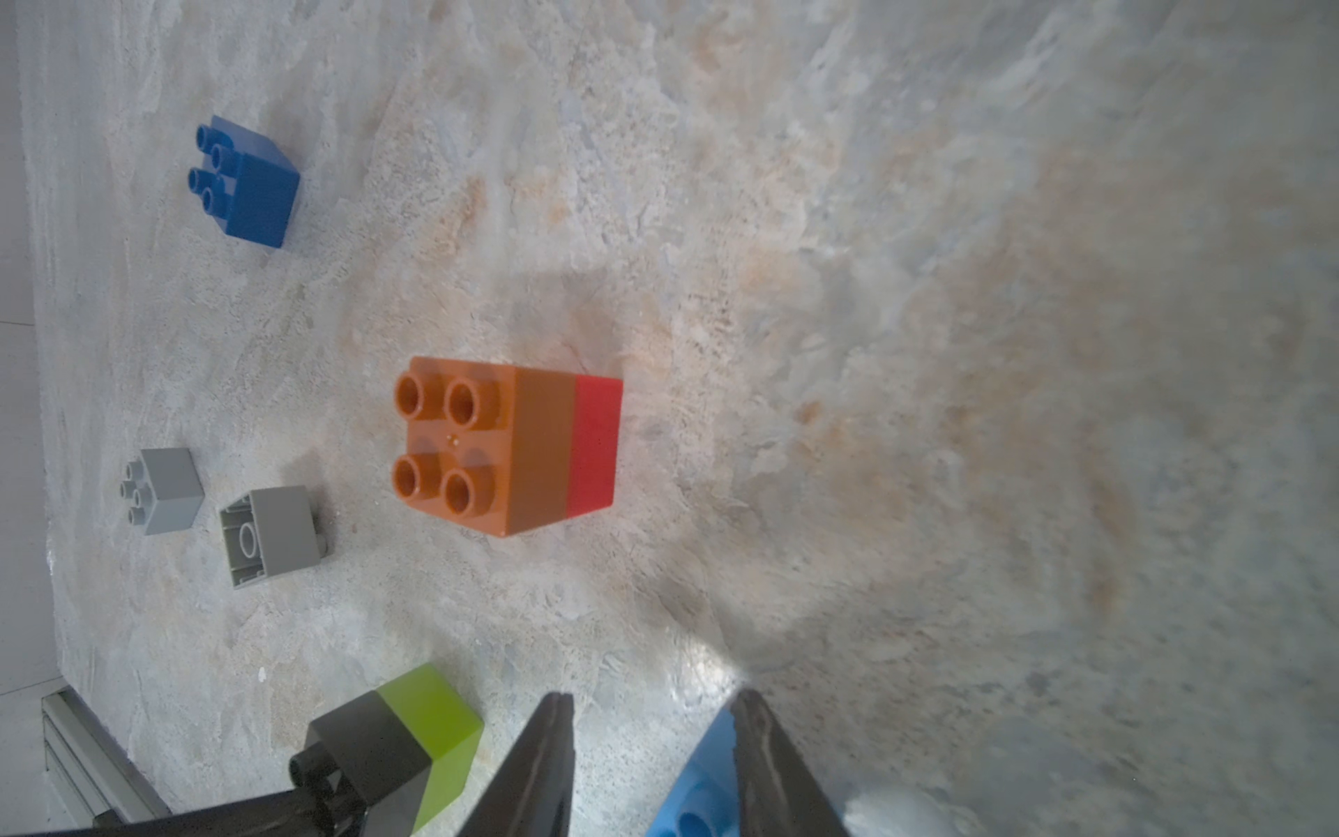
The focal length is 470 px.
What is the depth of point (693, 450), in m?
0.11
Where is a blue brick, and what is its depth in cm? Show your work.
Pixel: (250, 180)
Edge pixels: (226, 234), (255, 132)
Apparent size = √((255 - 226)² + (234 - 132)²) = 106 px
Real size ≈ 4.3 cm
Distance from the camera = focal length · real size / apparent size = 470 · 4.3 / 106 = 19.1 cm
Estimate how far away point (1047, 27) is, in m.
0.08
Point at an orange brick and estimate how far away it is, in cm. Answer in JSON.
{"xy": [463, 443], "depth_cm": 9.8}
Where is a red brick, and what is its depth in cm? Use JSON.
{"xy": [595, 443], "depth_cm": 11.6}
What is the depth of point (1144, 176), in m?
0.07
